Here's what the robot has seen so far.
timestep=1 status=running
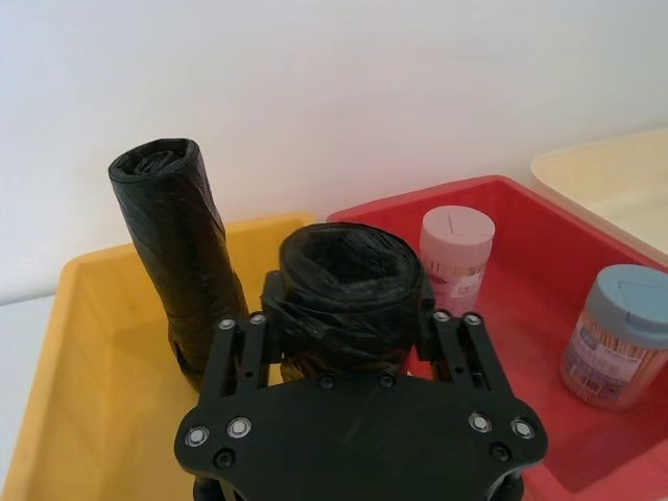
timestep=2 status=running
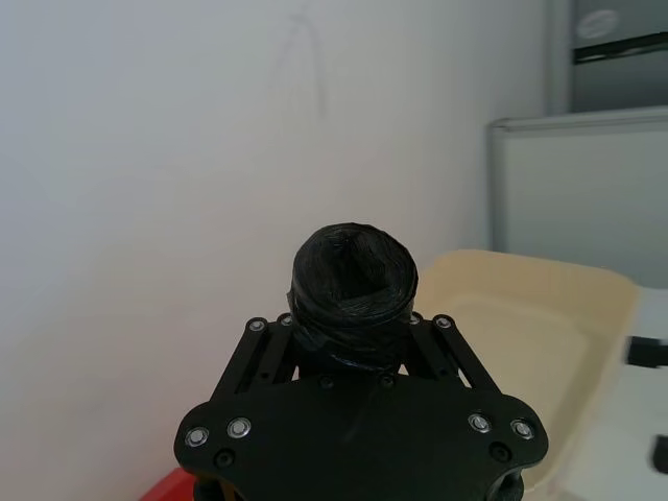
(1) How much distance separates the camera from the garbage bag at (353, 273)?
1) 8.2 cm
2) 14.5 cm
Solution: 2)
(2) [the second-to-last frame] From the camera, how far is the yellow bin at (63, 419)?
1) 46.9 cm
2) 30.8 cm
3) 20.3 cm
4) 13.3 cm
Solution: 3)
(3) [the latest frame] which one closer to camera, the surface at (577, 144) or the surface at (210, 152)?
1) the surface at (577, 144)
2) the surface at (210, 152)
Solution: 2)
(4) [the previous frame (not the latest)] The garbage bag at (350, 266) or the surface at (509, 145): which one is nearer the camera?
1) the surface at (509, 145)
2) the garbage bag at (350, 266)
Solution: 2)
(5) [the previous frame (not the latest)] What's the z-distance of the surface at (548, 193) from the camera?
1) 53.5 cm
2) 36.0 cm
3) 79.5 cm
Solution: 2)
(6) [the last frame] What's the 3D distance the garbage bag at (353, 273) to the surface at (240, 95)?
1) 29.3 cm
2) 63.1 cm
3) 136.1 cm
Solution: 1)
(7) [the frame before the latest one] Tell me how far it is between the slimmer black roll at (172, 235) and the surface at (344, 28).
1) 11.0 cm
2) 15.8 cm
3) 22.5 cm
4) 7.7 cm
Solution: 3)
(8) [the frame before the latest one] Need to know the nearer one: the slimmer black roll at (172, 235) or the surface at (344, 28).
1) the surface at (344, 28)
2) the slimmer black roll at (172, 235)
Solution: 2)
